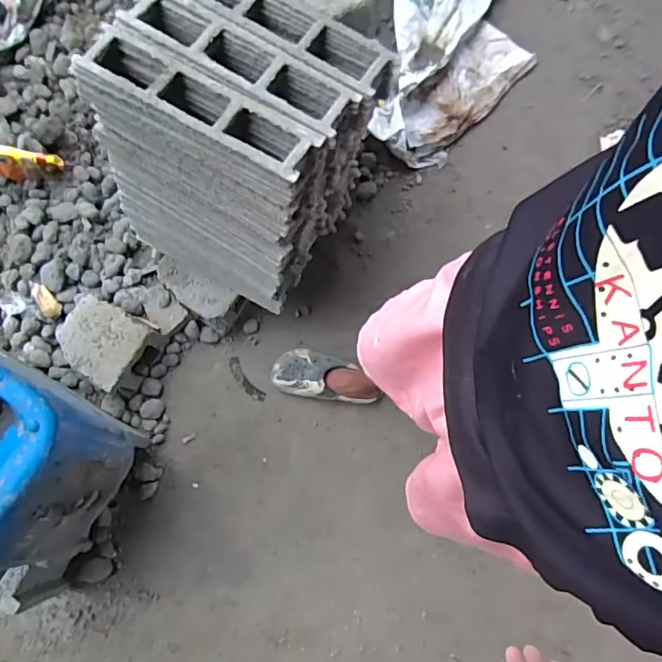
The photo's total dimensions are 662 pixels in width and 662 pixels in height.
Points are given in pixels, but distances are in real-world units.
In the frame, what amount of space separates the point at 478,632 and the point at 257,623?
1.685 feet

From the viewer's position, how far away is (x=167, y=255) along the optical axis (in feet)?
3.94

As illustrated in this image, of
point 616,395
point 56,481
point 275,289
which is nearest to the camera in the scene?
point 616,395

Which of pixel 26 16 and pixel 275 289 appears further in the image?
pixel 26 16

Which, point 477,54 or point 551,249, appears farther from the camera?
point 477,54

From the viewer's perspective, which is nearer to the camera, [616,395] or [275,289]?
[616,395]

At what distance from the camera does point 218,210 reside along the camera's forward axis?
35.17 inches

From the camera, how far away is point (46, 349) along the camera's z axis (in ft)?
4.33

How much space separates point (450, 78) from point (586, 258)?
1.45 metres

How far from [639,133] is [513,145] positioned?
143.0 cm

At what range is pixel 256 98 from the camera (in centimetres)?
76.7

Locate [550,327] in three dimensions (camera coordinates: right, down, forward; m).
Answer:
(0.121, -0.002, 0.288)

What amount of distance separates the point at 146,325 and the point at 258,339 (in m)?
0.27

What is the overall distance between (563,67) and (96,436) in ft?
5.32

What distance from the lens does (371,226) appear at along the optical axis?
1.39 metres

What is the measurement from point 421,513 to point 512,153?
1.16 meters

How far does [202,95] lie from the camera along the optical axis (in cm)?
79.3

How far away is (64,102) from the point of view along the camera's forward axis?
59.12 inches

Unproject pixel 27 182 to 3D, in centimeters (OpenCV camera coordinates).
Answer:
(-82.5, -40.4, 139.3)

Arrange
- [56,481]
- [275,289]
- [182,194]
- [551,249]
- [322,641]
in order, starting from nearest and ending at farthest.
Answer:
[551,249] < [56,481] < [182,194] < [275,289] < [322,641]

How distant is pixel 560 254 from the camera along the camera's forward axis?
27.4 centimetres

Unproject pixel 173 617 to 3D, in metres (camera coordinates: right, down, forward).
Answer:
(-0.361, 0.655, 1.173)

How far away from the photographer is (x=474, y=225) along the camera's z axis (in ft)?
4.64
